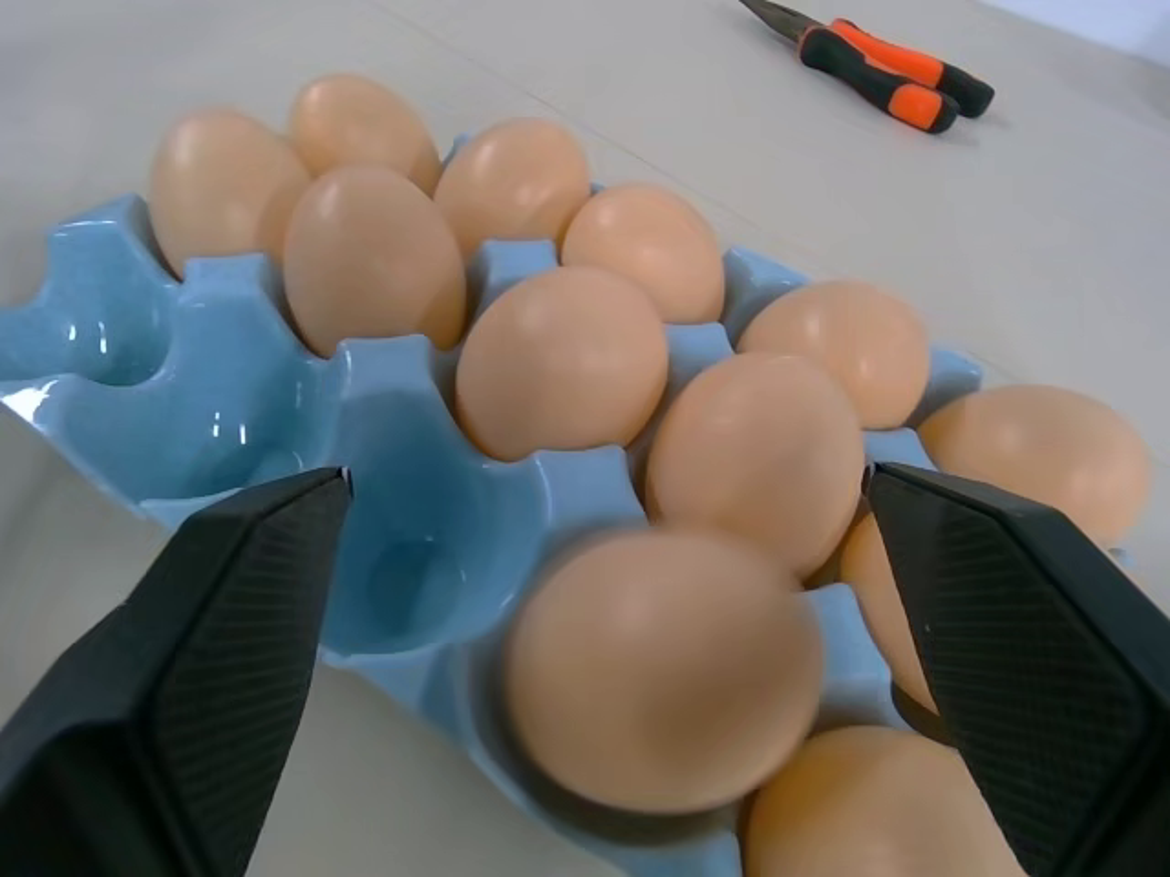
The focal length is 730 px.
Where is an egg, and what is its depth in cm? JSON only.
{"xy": [664, 667], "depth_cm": 9.4}
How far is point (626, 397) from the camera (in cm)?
13.7
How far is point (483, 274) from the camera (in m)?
0.17
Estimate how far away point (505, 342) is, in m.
0.14
